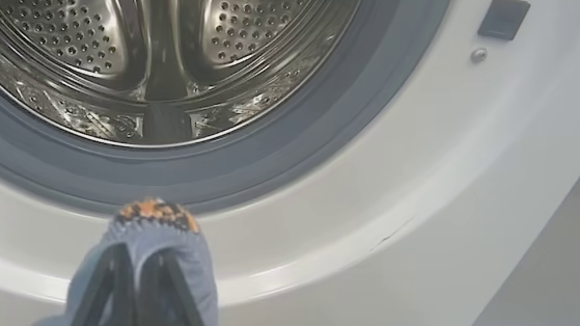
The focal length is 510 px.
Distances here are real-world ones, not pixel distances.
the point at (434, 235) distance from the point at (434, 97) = 10 centimeters
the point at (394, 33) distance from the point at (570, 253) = 86 centimeters
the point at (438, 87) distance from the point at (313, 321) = 19 centimeters
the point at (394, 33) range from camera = 30 centimeters
